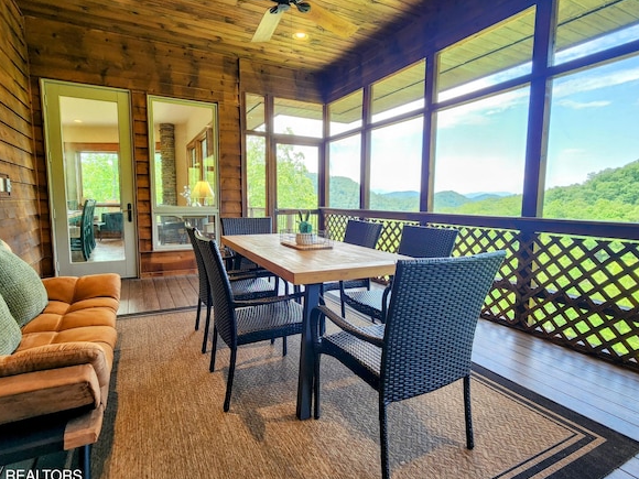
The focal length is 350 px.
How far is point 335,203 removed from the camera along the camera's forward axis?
5881mm

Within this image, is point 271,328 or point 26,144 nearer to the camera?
point 271,328

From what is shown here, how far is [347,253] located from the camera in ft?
7.42

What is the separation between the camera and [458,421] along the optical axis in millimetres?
1719

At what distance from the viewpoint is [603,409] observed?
1815 mm

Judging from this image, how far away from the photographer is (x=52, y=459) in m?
1.45

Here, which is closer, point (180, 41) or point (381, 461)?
point (381, 461)

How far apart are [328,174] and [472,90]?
282 cm

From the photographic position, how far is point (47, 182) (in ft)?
13.5

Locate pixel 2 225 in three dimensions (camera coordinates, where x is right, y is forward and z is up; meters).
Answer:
(-2.56, 2.82, 0.12)

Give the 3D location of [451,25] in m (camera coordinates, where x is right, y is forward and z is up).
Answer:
(1.36, 3.53, 2.21)

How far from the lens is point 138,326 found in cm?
294

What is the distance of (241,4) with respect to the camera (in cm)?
358

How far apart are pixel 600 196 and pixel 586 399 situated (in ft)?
6.30

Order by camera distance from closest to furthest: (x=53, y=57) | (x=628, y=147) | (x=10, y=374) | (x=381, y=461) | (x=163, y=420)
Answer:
(x=10, y=374)
(x=381, y=461)
(x=163, y=420)
(x=628, y=147)
(x=53, y=57)

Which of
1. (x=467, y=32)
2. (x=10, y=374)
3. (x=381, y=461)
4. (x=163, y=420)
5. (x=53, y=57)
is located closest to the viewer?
(x=10, y=374)

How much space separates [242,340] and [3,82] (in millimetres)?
3265

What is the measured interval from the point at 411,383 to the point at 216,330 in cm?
119

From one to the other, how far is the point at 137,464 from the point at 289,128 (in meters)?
4.91

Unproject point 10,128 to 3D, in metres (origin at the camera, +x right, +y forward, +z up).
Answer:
(-2.82, 3.17, 1.02)

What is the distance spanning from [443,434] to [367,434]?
0.36 metres

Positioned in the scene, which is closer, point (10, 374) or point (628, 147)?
point (10, 374)

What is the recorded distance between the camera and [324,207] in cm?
583
